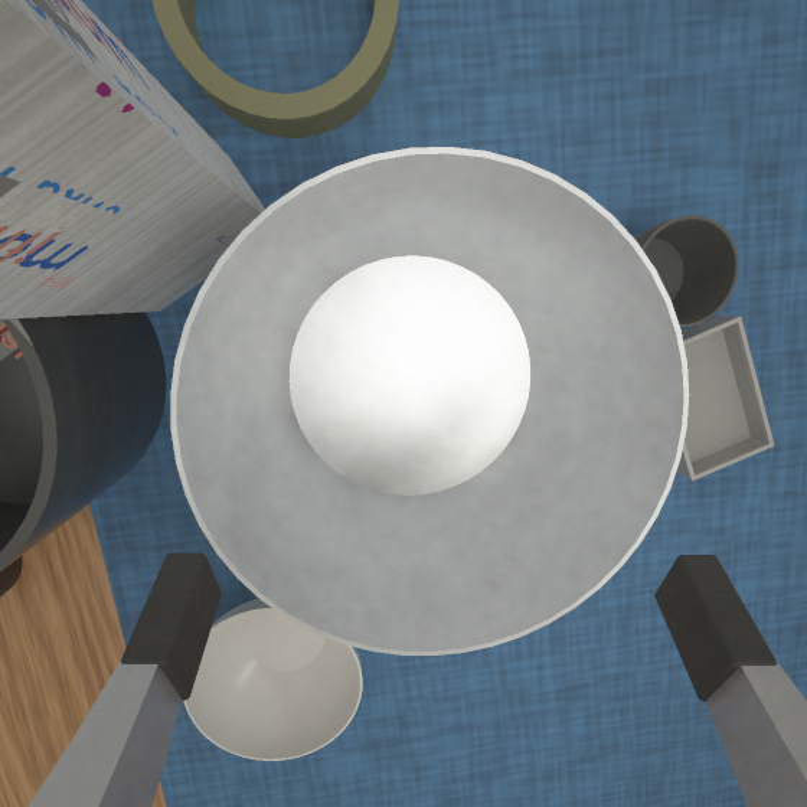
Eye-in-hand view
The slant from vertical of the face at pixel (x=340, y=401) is 90°.
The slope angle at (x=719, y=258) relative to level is 86°.
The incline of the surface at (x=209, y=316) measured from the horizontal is 88°.
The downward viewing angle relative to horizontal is 77°.
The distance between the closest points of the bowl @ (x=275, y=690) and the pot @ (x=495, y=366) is 3.7 cm.
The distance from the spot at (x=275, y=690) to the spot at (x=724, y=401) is 28.5 cm.
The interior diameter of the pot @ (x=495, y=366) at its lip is 16.0 cm.
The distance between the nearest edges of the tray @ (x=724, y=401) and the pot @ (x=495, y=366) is 4.6 cm.
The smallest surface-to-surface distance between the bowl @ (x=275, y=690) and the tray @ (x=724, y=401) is 19.0 cm.
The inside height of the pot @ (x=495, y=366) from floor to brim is 9.2 cm.
